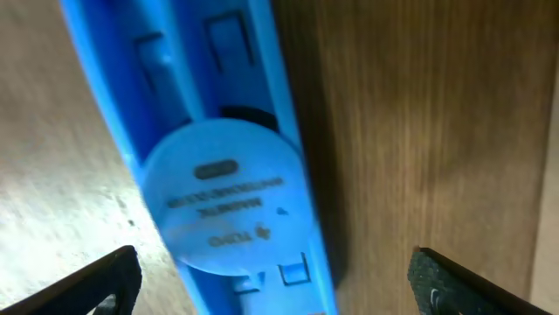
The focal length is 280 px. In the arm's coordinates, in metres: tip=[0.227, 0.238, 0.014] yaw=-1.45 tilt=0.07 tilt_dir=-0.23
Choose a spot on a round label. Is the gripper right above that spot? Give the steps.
Round label: pixel (229, 203)
Spot straight below the gripper: (276, 260)
Error right in the picture ~ -0.014 m
Error up in the picture ~ 0.024 m
Picture right, in the arm's axes = (cos(yaw), sin(yaw)) = (cos(-1.45), sin(-1.45)) = (0.121, -0.993)
Picture up, in the arm's axes = (-sin(yaw), cos(yaw)) = (0.993, 0.121)
Move = error right * picture right + error up * picture up = -0.014 * (0.121, -0.993) + 0.024 * (0.993, 0.121) = (0.022, 0.017) m
Target = tip + move = (0.227, 0.238) + (0.022, 0.017) = (0.249, 0.255) m
Length of the move = sqrt(0.022**2 + 0.017**2) = 0.028 m
Lined up (within 0.02 m)? 0.028 >= 0.02, so no
